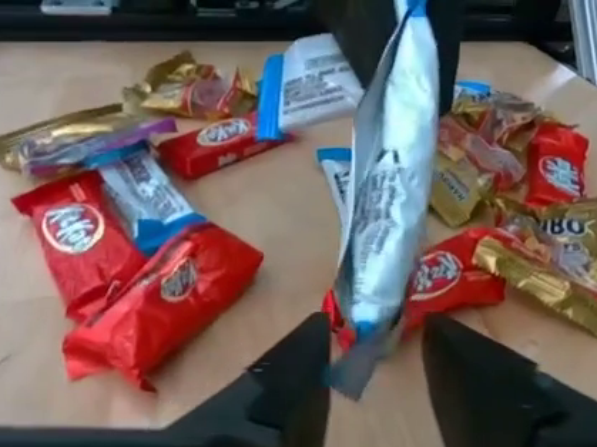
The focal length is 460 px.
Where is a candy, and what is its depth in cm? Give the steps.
Pixel: (194, 278)
Opposite edges: (102, 371), (236, 237)
Apparent size = √((236 − 102)² + (371 − 237)²) = 190 px
True size ≈ 6.8 cm
Distance from the camera = focal length × true size / apparent size = 460 × 6.8 / 190 = 16.5 cm
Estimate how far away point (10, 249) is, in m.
0.19
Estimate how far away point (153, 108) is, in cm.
28.3
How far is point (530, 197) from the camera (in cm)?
24.4
